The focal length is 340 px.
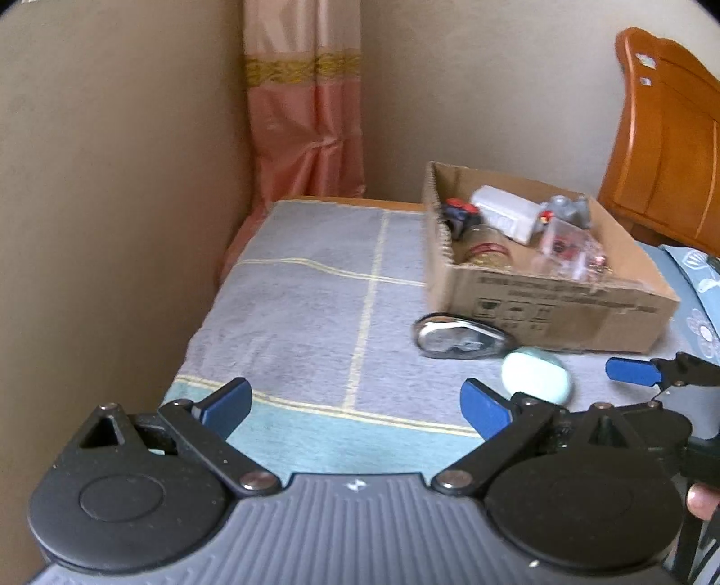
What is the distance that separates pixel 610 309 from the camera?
21.7cm

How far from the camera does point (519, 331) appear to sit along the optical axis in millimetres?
244

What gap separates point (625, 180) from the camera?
0.582 m

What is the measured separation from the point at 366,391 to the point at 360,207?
0.893ft

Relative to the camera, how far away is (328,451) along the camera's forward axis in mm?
192

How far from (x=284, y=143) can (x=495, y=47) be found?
0.602 m

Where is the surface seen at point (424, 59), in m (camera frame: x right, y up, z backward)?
(0.175, 0.624, -0.686)

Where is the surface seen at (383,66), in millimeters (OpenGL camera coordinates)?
(72, 615, -719)

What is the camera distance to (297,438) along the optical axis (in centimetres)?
19.6

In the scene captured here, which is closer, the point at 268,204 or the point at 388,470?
the point at 388,470

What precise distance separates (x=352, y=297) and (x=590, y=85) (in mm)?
919

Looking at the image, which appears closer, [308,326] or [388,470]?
[388,470]

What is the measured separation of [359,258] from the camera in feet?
1.120

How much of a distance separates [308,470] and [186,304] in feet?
1.563

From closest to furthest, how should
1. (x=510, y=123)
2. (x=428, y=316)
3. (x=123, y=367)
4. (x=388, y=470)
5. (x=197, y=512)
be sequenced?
(x=197, y=512), (x=388, y=470), (x=428, y=316), (x=123, y=367), (x=510, y=123)

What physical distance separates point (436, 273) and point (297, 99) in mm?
476

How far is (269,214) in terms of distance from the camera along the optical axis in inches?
16.15

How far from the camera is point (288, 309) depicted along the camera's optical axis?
0.916 feet

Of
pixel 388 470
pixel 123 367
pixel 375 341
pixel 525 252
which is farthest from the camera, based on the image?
pixel 123 367

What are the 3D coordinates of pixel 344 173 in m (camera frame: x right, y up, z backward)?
(-0.026, 0.290, -0.718)

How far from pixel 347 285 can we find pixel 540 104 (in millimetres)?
813

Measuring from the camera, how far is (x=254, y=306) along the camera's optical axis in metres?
0.278
